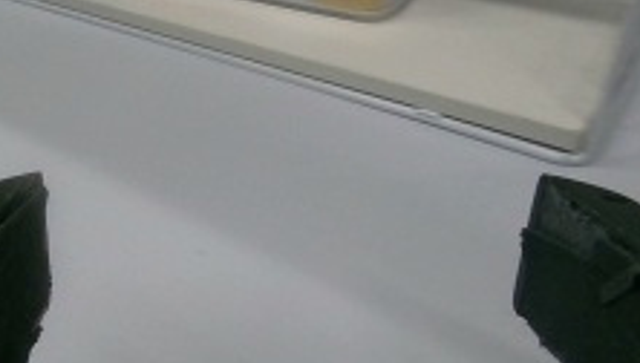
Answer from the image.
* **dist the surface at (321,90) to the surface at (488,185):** 86 mm
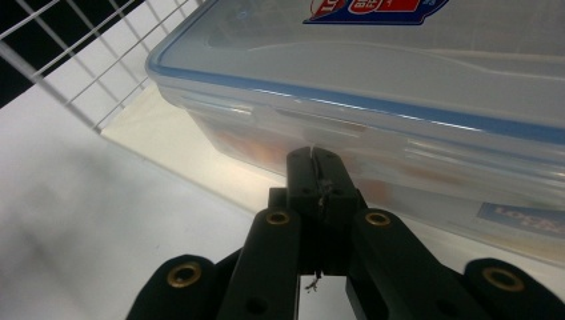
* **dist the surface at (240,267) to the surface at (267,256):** 6 mm
